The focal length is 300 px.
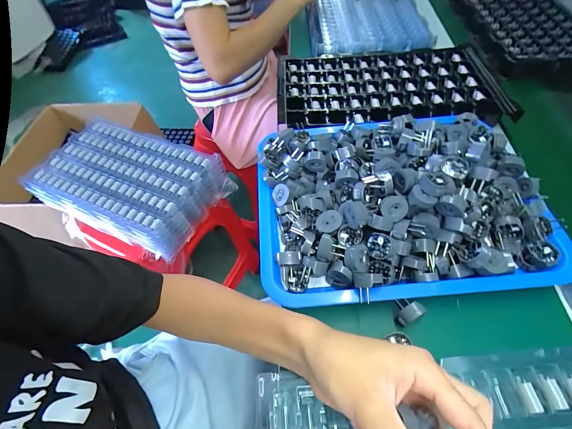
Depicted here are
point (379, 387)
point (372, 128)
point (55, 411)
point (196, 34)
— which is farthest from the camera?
point (196, 34)

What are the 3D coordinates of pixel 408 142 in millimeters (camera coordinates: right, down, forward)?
(152, -89, 378)

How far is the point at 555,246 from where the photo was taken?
0.324 metres

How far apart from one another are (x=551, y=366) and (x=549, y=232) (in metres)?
0.146

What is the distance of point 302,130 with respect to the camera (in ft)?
1.461

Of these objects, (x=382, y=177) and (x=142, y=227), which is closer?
(x=382, y=177)

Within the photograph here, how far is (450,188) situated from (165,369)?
1.367ft

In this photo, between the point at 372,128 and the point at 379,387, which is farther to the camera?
the point at 372,128

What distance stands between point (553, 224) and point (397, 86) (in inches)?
12.31

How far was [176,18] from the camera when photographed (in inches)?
24.06

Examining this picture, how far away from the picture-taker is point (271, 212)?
0.382 metres

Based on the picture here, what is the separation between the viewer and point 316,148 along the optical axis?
0.396 m

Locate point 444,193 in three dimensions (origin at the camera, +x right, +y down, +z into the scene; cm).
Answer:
(15.9, -2.1, 30.4)

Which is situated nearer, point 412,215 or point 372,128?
point 412,215

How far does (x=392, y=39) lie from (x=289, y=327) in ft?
1.948

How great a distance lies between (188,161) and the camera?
0.672m

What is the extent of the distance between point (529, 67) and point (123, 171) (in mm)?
804

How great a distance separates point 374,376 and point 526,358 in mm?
172

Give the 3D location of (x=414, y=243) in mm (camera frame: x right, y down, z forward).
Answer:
(137, 31, 325)

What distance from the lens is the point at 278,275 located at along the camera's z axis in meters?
0.338

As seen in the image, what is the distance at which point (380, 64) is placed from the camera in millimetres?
547

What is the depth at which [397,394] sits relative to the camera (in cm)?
19.7

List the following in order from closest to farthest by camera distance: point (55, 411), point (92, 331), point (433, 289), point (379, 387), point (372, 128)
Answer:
point (379, 387) → point (55, 411) → point (92, 331) → point (433, 289) → point (372, 128)
